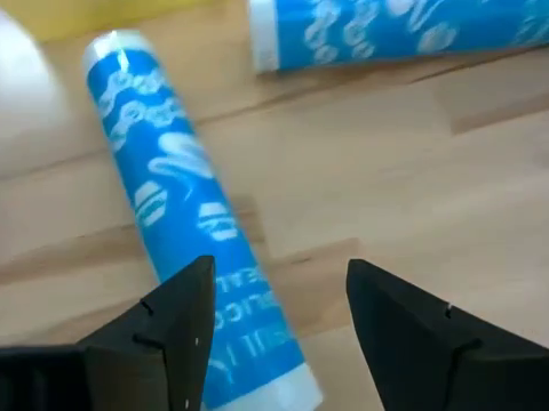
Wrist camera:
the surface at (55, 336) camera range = 8 inches
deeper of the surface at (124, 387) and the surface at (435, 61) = the surface at (435, 61)
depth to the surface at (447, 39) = 9 inches
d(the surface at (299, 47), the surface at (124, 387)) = 9 inches
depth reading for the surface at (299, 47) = 9 inches
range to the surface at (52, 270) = 9 inches
